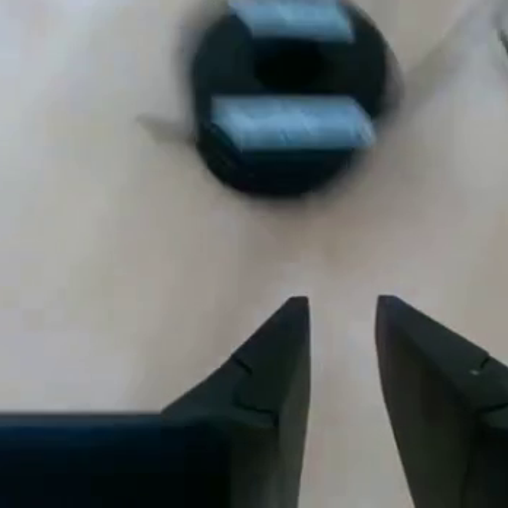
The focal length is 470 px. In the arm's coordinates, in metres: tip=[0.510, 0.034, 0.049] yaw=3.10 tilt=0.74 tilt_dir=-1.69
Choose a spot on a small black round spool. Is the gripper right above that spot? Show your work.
Small black round spool: at (244, 64)
Spot straight below the gripper: (320, 353)
Gap right in the image ≈ -0.027 m
Gap up in the image ≈ 0.082 m
Image right, in the arm's axes = (cos(yaw), sin(yaw)) = (cos(3.10), sin(3.10)) = (-0.999, 0.042)
Image up, in the arm's axes = (-sin(yaw), cos(yaw)) = (-0.042, -0.999)
Move = gap right × image right + gap up × image up = -0.027 × (-0.999, 0.042) + 0.082 × (-0.042, -0.999) = (0.024, -0.083) m
Goal = tip + move = (0.510, 0.034) + (0.024, -0.083) = (0.534, -0.049) m
Distance to move = √(0.024² + (-0.083)²) = 0.086 m
Lined up (within 0.02 m)? 0.086 ≥ 0.02, so no
